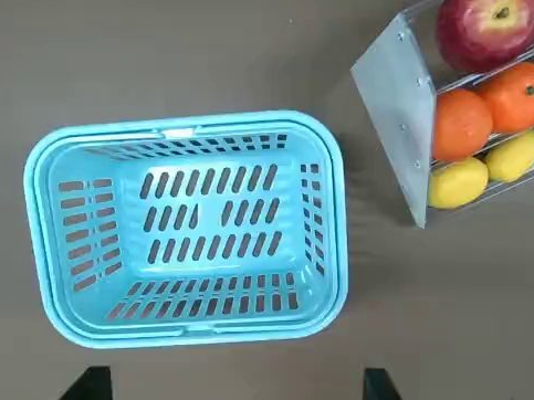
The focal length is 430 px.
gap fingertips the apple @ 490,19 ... 33.0 cm
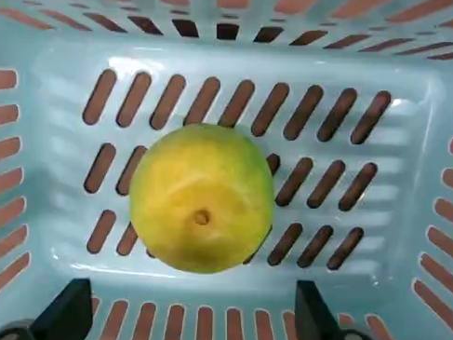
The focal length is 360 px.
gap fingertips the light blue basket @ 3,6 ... 14.1 cm
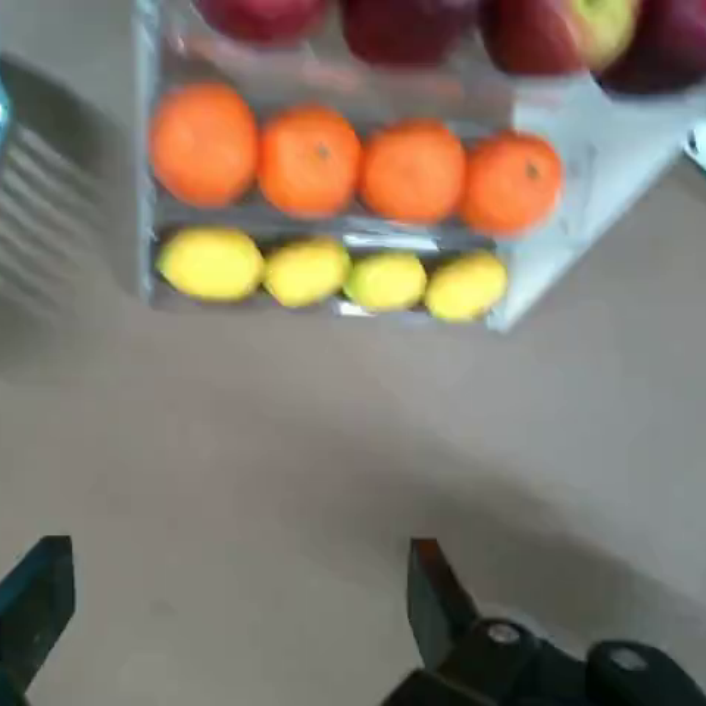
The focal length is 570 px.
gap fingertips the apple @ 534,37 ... 28.2 cm
